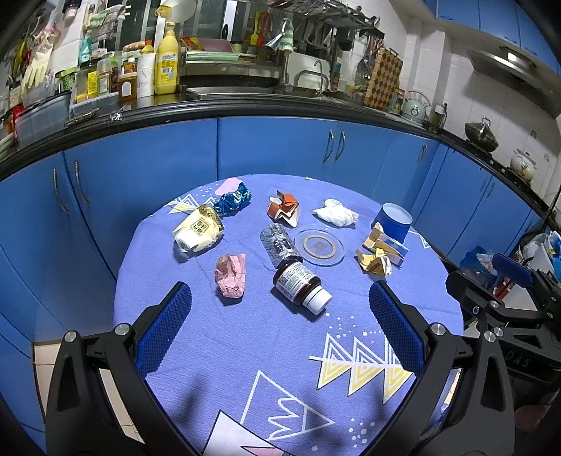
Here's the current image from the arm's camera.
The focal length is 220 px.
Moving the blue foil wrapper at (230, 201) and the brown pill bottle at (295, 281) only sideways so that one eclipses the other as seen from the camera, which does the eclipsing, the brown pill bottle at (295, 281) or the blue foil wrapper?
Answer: The brown pill bottle.
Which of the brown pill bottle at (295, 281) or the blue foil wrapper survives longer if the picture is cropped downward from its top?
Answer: The brown pill bottle.
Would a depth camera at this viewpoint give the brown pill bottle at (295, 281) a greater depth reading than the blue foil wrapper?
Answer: No.
